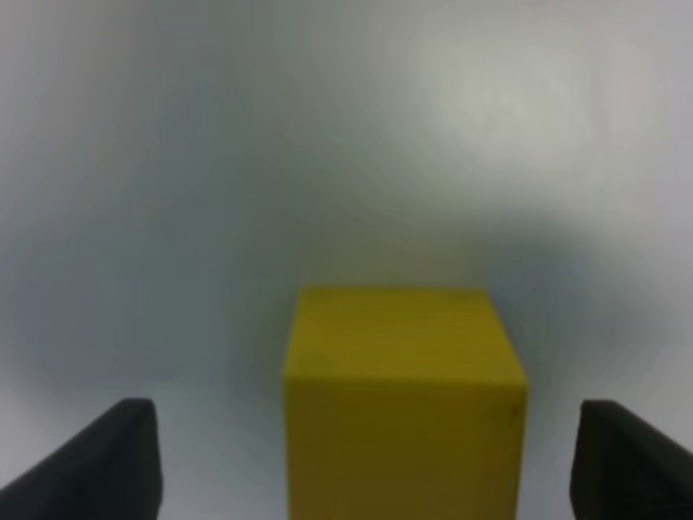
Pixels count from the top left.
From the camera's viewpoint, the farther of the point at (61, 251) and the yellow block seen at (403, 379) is the point at (61, 251).
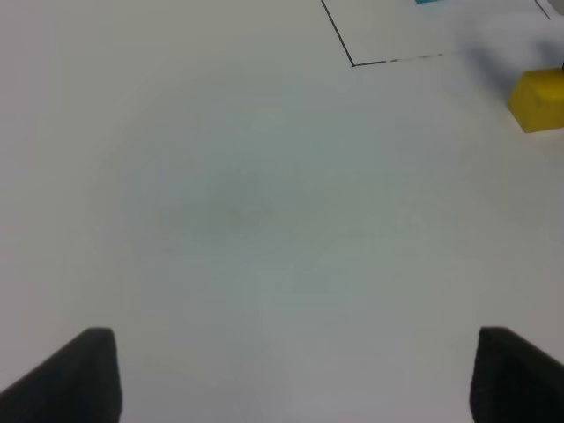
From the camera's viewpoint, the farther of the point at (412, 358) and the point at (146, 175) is the point at (146, 175).
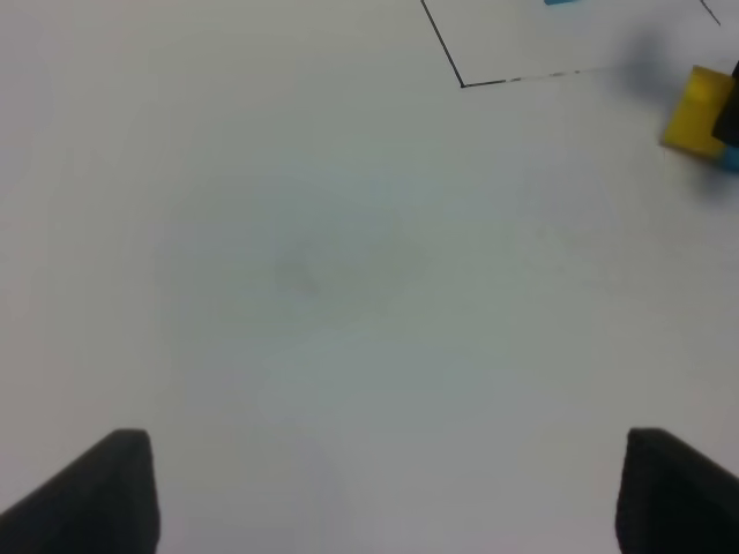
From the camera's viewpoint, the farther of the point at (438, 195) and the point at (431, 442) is the point at (438, 195).
